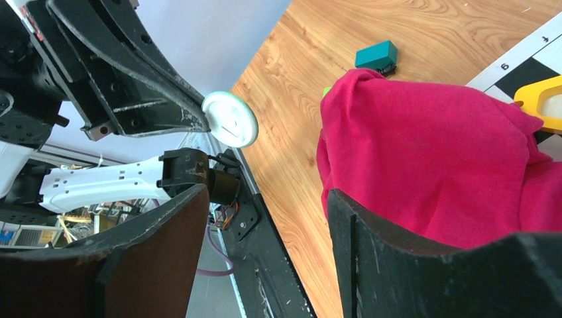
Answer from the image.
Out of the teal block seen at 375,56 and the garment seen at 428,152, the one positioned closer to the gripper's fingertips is the garment.
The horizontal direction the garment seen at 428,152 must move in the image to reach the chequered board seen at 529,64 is right.
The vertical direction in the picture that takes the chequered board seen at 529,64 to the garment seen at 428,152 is down.
